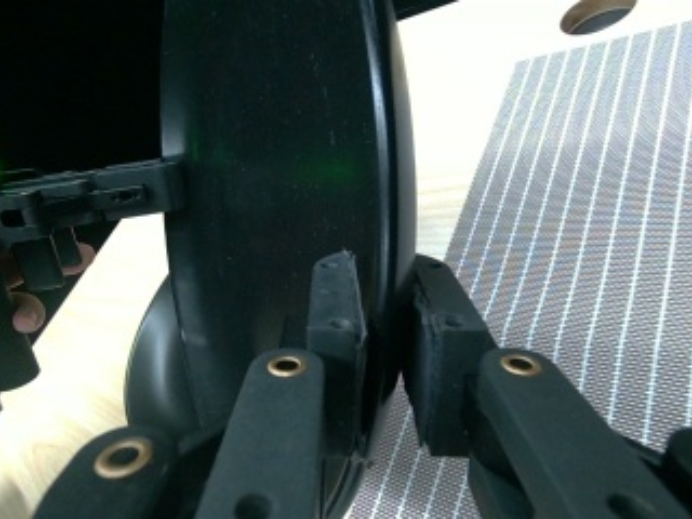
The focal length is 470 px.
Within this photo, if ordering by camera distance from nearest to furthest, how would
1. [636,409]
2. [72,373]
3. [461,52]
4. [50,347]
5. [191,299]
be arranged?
[636,409] < [191,299] < [461,52] < [72,373] < [50,347]

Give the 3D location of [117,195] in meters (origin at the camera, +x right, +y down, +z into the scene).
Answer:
(-0.110, -0.031, 0.224)

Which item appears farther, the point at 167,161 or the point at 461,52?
the point at 461,52

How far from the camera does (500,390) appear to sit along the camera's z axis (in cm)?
6.5

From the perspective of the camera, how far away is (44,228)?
0.668 feet

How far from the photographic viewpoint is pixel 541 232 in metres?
0.262

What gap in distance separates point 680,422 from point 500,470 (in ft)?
0.515

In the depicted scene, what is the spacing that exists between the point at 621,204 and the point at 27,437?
1.731 ft

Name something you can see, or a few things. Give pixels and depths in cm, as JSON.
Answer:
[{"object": "mat", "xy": [634, 217], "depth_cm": 23.8}]

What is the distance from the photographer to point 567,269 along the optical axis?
24.1cm

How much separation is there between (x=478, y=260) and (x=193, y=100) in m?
0.176

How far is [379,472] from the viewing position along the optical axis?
23.5 cm

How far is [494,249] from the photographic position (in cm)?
27.3

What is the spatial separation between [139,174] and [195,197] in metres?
0.029

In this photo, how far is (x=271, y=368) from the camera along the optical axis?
7.0cm

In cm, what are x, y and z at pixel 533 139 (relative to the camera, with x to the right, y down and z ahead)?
(12.1, -7.8, 30.5)

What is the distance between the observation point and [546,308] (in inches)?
9.29

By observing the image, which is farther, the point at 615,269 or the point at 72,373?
the point at 72,373
